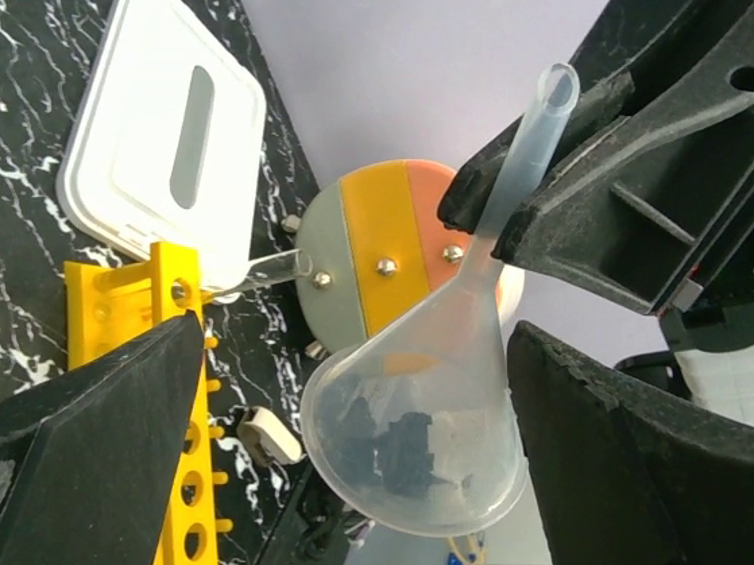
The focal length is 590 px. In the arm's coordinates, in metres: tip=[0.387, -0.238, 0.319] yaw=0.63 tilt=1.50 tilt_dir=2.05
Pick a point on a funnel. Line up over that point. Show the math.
Funnel: pixel (428, 398)
Spot straight below the gripper: (348, 321)
Gap right in the picture ≈ 0.013 m
Gap up in the picture ≈ -0.018 m
Picture right, in the arm's axes = (cos(yaw), sin(yaw)) = (cos(0.63), sin(0.63)) = (0.808, 0.589)
Picture up, in the arm's axes = (-sin(yaw), cos(yaw)) = (-0.589, 0.808)
Move = gap right · picture right + gap up · picture up = 0.013 · (0.808, 0.589) + (-0.018) · (-0.589, 0.808) = (0.021, -0.007) m
Target = tip + move = (0.387, -0.238) + (0.021, -0.007) = (0.408, -0.245) m
Distance to move = √(0.021² + (-0.007)²) = 0.022 m
Lined up before moving (within 0.02 m)? 0.022 ≥ 0.02, so no
